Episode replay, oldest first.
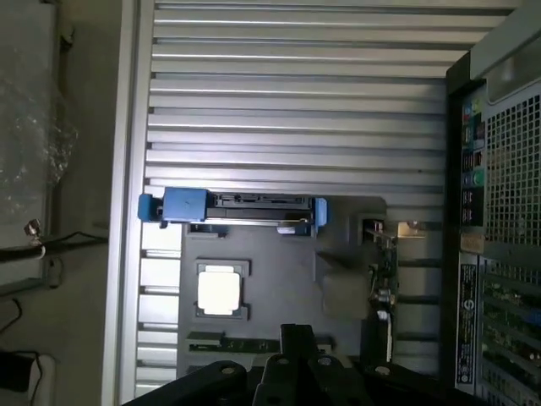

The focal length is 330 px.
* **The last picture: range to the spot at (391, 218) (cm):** 36.0
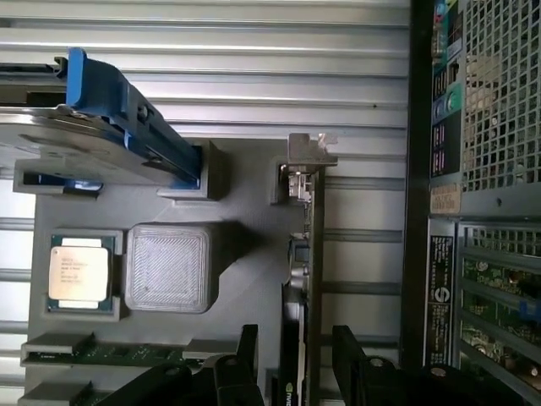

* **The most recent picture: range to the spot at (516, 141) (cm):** 14.8
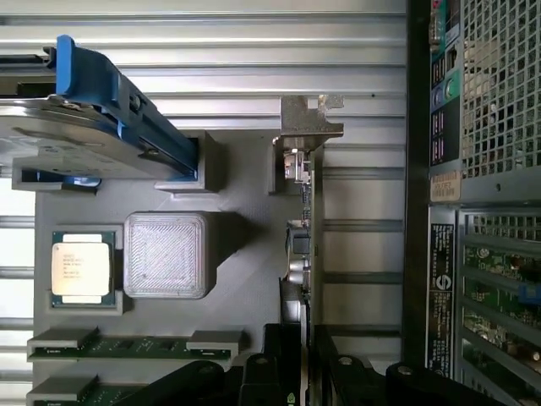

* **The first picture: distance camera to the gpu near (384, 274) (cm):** 28.9
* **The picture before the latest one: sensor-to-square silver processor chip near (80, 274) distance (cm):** 23.3
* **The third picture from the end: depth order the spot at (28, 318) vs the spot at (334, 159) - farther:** spot at (28, 318)
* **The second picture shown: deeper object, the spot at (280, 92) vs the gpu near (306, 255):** spot at (280, 92)
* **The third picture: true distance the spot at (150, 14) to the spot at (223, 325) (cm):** 24.7
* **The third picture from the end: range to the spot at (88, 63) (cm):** 126.6
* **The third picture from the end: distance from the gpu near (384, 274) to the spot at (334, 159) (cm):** 13.7
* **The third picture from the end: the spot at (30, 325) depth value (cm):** 123.3
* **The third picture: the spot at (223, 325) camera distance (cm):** 24.6
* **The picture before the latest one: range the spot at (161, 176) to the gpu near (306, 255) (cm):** 9.7
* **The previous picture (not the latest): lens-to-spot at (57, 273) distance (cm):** 23.3
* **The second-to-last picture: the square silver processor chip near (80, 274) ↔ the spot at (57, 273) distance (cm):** 1.7
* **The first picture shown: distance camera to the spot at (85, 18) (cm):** 127.7
